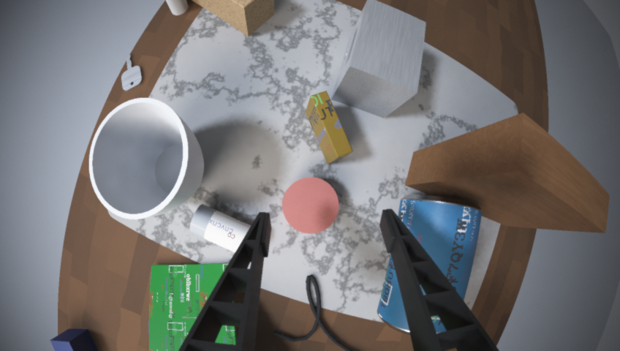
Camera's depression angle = 82°
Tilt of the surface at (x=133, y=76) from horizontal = 0°
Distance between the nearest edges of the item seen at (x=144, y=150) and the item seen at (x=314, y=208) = 6.6 cm
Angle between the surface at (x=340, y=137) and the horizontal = 0°
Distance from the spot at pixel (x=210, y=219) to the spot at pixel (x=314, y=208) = 8.3 cm
